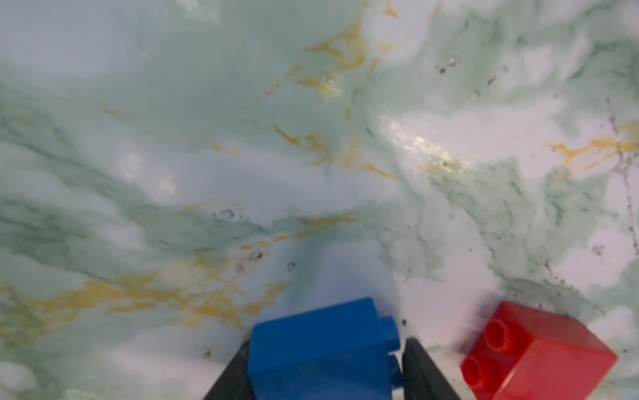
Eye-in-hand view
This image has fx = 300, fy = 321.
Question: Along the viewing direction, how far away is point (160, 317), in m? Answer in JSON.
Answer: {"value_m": 0.091}

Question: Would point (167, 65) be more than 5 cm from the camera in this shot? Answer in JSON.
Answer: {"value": true}

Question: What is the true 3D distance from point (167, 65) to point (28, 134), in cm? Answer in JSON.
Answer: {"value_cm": 3.5}

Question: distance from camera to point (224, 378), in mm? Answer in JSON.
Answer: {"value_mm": 77}

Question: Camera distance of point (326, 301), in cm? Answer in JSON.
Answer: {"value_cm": 9.6}

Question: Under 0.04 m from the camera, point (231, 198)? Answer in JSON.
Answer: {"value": false}

